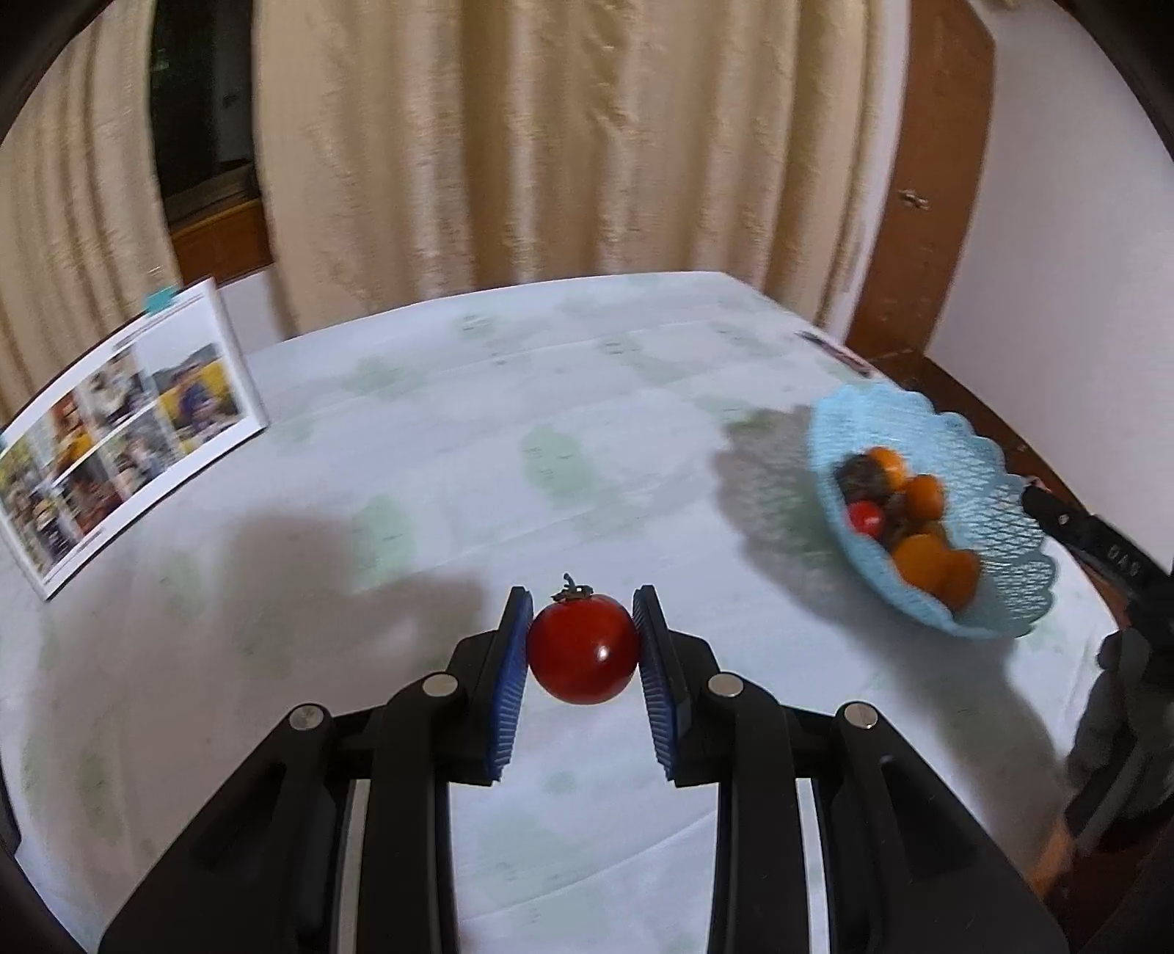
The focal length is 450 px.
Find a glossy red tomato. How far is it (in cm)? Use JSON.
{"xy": [585, 641], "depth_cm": 10.2}
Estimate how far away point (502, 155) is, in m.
0.486
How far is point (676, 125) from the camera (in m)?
0.608
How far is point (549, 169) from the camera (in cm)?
59.5
